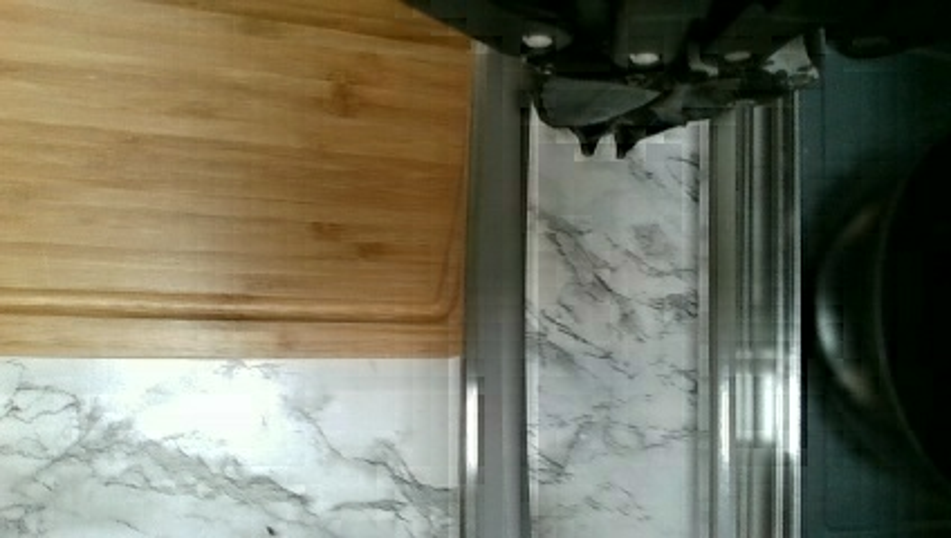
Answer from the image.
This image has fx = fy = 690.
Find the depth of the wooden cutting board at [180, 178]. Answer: 26.2 centimeters
